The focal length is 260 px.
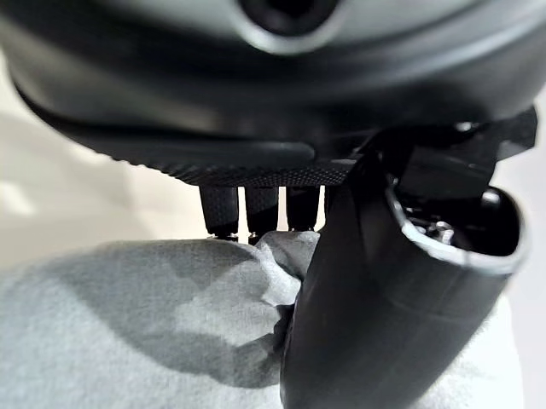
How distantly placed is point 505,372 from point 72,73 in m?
0.18

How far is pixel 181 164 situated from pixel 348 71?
49mm

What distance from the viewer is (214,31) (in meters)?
0.04

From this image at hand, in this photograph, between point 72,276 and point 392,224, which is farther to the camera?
point 72,276

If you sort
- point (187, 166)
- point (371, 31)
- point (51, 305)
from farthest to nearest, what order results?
point (51, 305), point (187, 166), point (371, 31)

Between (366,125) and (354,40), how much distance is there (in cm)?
1.8

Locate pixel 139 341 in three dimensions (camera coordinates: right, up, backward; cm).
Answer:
(-5.6, -4.8, -9.9)

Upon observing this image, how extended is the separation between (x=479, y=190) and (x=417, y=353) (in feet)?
0.15

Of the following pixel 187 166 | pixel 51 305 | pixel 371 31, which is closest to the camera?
pixel 371 31

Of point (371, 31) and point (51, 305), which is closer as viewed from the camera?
point (371, 31)

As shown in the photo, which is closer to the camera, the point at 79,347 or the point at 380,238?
the point at 380,238

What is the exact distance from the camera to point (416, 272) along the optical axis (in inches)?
2.37

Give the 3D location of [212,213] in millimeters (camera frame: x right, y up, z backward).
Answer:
(-30, 0, -107)

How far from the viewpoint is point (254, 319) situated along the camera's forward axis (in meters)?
0.09

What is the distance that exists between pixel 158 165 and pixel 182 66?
0.04 m

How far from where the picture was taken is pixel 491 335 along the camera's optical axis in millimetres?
112

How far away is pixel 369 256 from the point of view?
67 millimetres

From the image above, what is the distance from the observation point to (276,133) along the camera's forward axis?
0.06 m

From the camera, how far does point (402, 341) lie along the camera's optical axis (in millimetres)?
70

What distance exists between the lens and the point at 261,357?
0.300 feet

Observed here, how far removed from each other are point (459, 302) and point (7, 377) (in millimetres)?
150

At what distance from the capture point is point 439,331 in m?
0.07

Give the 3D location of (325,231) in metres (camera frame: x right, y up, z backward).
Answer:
(0.013, -0.005, -0.083)
